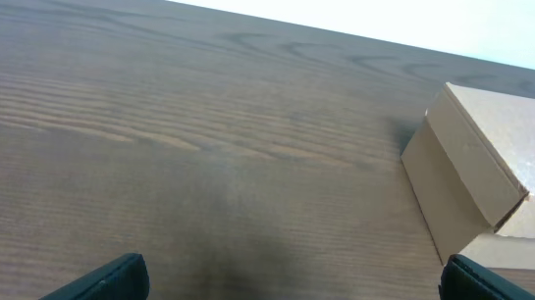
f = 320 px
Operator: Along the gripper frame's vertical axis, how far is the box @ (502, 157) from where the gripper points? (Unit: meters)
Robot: 0.023 down
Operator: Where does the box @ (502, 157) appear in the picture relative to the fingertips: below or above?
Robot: above
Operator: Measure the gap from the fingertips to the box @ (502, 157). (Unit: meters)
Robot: 0.196
